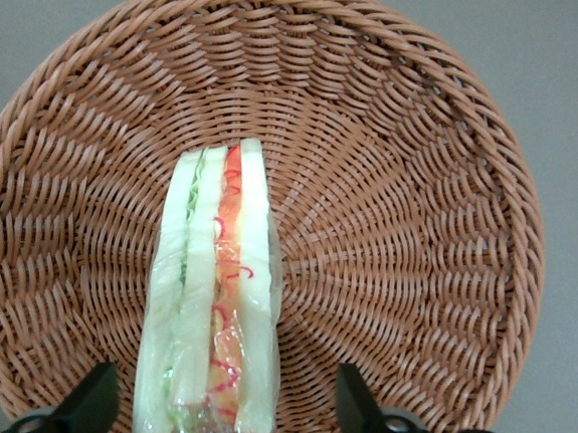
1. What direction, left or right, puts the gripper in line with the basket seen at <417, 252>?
right
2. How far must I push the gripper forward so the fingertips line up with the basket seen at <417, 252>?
0.077m
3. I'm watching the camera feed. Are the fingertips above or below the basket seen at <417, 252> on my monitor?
below
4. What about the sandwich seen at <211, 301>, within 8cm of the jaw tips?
yes
